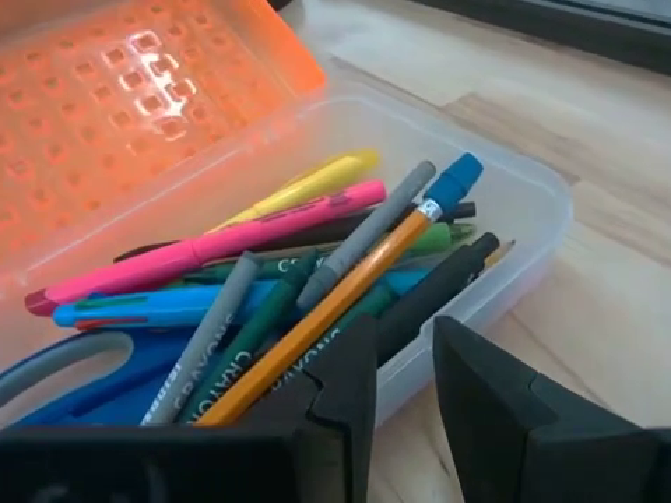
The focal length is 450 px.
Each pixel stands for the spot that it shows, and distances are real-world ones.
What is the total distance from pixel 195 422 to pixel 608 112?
0.760 feet

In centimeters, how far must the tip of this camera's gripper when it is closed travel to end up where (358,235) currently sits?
4.7

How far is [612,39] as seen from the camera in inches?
9.83

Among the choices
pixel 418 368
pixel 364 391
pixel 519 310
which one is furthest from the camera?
pixel 519 310

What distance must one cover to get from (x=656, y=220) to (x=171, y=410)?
0.606ft

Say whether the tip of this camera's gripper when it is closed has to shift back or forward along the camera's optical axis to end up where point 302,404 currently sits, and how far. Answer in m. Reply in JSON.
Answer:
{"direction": "back", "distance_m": 0.045}

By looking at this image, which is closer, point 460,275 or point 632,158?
point 460,275

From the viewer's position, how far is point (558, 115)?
8.93 inches

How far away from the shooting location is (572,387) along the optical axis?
134 millimetres

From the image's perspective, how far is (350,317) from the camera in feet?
0.45

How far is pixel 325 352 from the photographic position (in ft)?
0.27

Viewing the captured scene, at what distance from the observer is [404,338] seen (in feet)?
0.43

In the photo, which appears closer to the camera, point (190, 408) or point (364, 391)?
point (364, 391)

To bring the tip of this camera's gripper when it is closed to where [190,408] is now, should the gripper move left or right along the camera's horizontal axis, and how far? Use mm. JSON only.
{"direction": "left", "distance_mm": 58}

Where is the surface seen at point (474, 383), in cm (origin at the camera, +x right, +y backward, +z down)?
(2.4, -7.6, 2.2)

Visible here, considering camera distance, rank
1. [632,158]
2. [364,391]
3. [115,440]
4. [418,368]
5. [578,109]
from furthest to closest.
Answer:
[578,109] > [632,158] > [418,368] > [364,391] > [115,440]

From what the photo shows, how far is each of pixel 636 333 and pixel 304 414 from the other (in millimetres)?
129

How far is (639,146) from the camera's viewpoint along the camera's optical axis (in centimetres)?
19.9

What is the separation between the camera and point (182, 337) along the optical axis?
0.15 metres

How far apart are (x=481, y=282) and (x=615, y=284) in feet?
0.19

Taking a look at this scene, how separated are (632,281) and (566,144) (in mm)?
83

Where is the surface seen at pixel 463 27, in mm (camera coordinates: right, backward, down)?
(91, -317, -159)

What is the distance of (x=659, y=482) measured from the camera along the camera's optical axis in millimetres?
36

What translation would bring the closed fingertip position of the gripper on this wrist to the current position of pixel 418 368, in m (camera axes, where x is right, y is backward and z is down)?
(0.007, -0.023, 0.015)

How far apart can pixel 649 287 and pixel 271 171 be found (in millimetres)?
170

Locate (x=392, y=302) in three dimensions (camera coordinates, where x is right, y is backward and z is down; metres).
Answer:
(0.018, -0.139, 0.016)

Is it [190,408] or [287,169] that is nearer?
[190,408]
